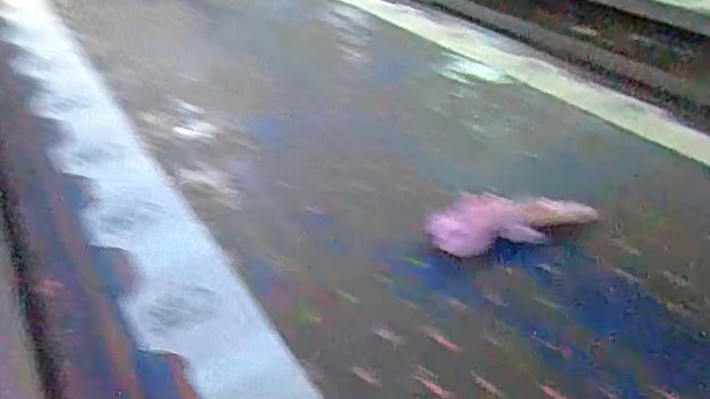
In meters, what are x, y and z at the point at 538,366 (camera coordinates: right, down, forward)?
(0.202, 0.183, 0.612)

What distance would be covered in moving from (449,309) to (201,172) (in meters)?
0.47

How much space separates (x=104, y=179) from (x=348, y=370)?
1.788 feet

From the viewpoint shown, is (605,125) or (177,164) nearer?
(177,164)

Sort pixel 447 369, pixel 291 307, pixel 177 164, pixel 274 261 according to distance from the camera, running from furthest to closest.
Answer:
pixel 177 164 > pixel 274 261 > pixel 291 307 > pixel 447 369

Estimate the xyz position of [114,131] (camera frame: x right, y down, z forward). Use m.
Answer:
(-0.456, -0.128, 1.030)

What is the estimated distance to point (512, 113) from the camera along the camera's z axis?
1.02 metres

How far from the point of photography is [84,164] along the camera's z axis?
946 millimetres

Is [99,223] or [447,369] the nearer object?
[447,369]

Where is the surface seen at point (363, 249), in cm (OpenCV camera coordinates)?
(1.2, 7.0, 77.8)

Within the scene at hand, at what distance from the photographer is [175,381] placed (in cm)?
60.6

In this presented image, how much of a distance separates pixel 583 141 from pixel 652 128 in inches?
5.07

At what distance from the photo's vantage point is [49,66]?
3.987 feet

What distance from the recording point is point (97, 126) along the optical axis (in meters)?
1.05

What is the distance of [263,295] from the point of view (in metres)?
0.70

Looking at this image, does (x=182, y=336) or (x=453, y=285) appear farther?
(x=453, y=285)

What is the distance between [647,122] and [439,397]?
2.408 ft

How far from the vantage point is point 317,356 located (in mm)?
631

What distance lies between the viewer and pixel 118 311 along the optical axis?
668 millimetres

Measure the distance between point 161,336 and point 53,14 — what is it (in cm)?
129.4

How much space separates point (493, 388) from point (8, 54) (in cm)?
122.4

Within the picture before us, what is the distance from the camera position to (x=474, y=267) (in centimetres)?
73.8

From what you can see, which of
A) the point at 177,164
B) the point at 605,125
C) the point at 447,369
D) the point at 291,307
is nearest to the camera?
the point at 447,369
